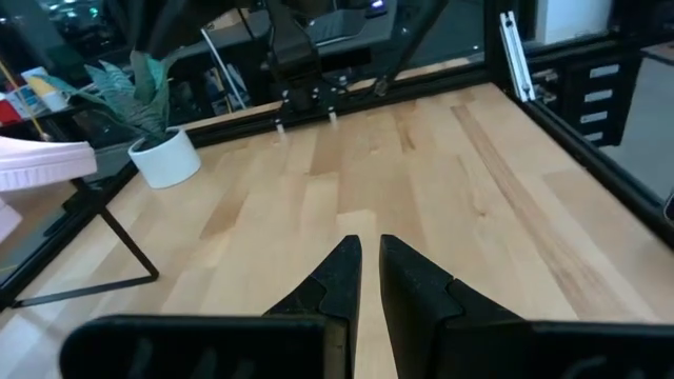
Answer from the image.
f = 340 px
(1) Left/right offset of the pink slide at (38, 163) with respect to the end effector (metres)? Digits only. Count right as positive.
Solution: -0.223
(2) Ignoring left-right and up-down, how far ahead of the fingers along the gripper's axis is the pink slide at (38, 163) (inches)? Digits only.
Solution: 5.2
